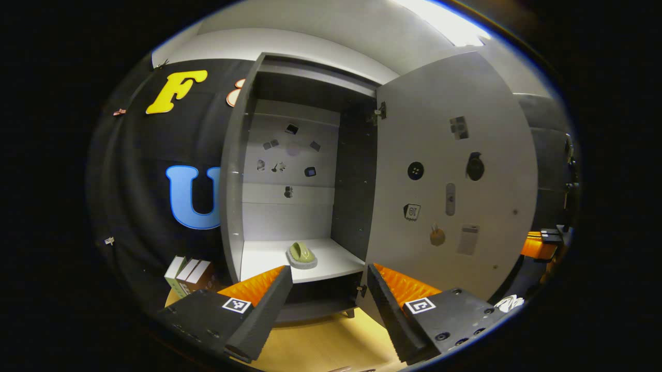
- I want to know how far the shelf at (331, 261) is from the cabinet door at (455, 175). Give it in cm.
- Roughly 41.5 cm.
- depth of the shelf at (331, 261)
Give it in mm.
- The depth is 455 mm.
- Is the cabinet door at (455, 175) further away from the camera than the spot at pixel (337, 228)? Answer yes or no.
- No.
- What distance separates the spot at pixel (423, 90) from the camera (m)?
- The depth is 0.264 m.
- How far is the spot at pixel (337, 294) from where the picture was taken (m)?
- 0.490 m.
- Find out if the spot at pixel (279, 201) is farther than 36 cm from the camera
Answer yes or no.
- Yes.
